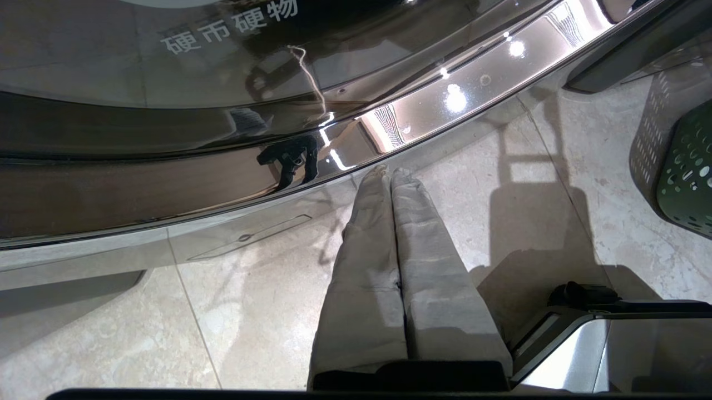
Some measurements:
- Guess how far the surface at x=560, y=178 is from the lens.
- ~64.0cm.
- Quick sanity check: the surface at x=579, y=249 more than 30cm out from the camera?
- Yes.
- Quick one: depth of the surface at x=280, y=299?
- ~61.5cm.
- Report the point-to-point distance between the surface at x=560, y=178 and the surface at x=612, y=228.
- ~12.4cm.
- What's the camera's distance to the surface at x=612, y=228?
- ~63.1cm.
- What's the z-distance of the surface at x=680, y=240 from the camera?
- ~63.0cm.
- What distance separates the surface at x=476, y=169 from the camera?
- ~64.4cm.
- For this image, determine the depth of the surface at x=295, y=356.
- ~60.2cm.
